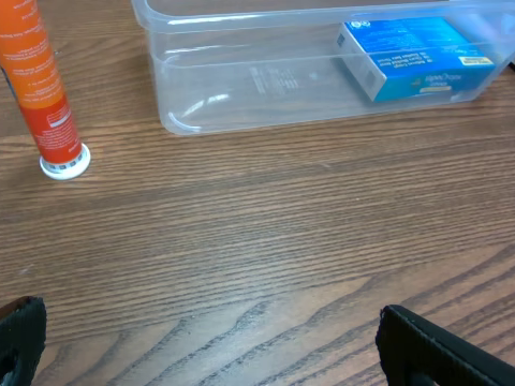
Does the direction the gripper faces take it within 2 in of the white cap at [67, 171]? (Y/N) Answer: N.
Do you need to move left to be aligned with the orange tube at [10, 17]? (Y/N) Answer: Y.
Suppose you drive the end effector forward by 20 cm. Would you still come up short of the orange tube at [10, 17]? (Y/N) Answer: N.
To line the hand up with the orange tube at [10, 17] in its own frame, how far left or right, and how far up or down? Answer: Left: 3.5 in, then up: 3.0 in.
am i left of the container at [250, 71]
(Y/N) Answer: Y.
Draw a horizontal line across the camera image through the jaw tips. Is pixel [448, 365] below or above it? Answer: Below.
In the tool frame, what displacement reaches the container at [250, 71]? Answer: Right: 1.1 in, then up: 1.7 in, then forward: 6.7 in.
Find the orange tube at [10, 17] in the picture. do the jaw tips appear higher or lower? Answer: Lower.
